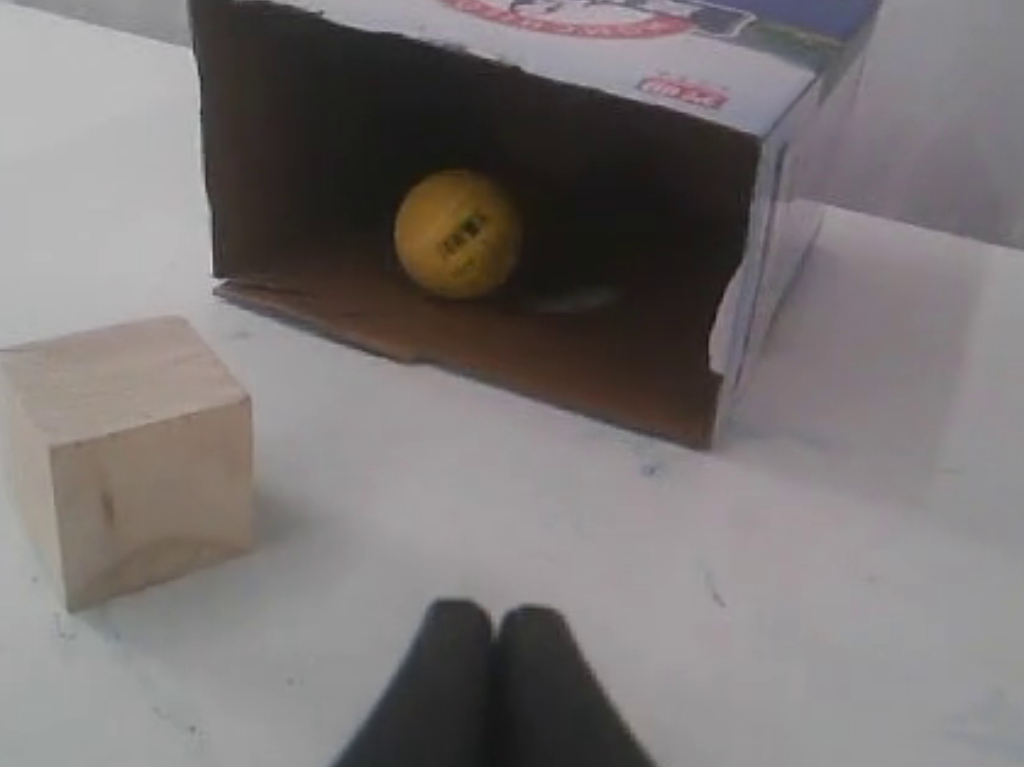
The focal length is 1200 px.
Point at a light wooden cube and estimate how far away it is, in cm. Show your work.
Position in the image: (123, 460)
Edges: (98, 329), (170, 578)
Apparent size = √((170 − 98)² + (578 − 329)²) = 259 px
True size ≈ 8.3 cm
Distance = focal length × true size ÷ apparent size = 1200 × 8.3 ÷ 259 = 38.5 cm
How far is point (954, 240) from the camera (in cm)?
66.8
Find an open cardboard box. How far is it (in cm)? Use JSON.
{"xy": [771, 208], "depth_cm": 44.4}
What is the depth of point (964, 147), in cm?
73.1
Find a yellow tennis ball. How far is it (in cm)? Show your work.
Position in the image: (458, 238)
Edges: (458, 169), (458, 299)
Apparent size = 299 − 169 = 130 px
True size ≈ 5.7 cm
Distance = focal length × true size ÷ apparent size = 1200 × 5.7 ÷ 130 = 52.6 cm
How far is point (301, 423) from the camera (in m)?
0.466
